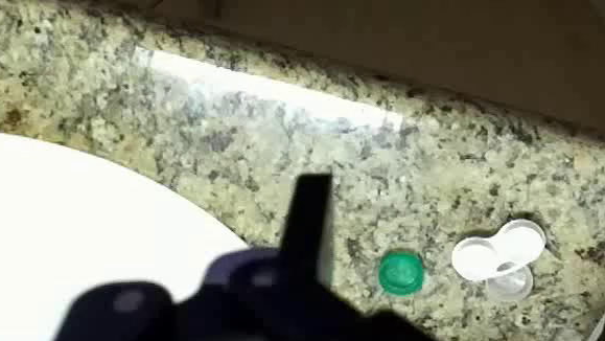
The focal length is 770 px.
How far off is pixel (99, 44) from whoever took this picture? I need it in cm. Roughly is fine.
~49 cm
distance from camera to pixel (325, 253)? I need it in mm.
~136 mm
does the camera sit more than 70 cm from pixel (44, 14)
no
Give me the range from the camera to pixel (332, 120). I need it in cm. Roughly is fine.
~48 cm
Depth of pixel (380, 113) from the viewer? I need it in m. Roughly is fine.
~0.48 m
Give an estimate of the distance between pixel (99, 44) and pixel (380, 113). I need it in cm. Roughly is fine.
~18 cm
